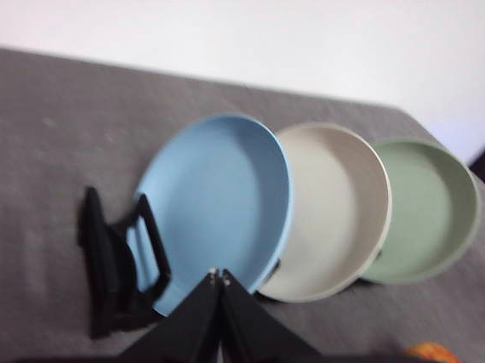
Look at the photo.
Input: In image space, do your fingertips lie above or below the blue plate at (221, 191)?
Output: Below
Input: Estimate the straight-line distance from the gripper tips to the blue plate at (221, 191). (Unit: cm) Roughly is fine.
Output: Roughly 26 cm
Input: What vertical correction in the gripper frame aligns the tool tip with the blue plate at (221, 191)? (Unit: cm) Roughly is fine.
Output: Down 5 cm
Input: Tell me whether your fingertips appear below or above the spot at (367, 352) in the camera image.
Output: Above
